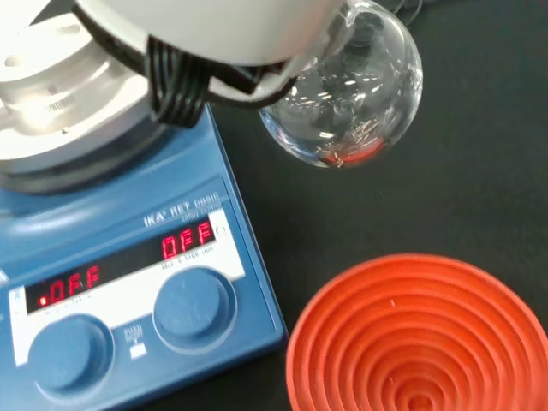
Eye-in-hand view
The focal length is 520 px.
Prompt: So how far is the surface at 97,176 from the surface at 271,300? Answer in centimetres.
Response: Roughly 13.2 cm

Prompt: What is the distance between the surface at 138,287 and the surface at 114,176, measured point to point? Answer in centimetres.
Response: Roughly 7.7 cm

Prompt: How much is the distance from the surface at 426,318 to the surface at 372,170? Answer in centimetres.
Response: Roughly 13.6 cm

Prompt: Estimate the distance between the camera and the surface at 97,176. Answer in centimetres.
Response: Roughly 30.7 cm

Prompt: Is it the surface at 114,176 or the surface at 138,287 that's closer to the camera?
Response: The surface at 138,287

